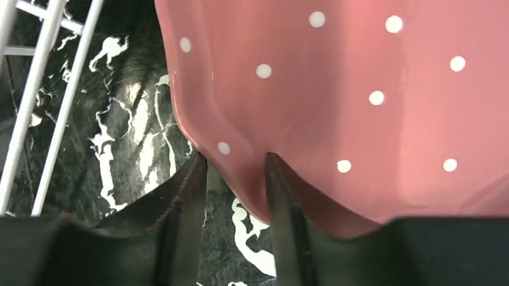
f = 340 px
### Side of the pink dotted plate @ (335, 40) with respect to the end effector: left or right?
right

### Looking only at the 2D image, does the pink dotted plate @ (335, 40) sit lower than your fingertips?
no

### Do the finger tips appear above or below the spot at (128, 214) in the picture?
above

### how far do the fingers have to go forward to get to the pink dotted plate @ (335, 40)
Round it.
around 3 centimeters

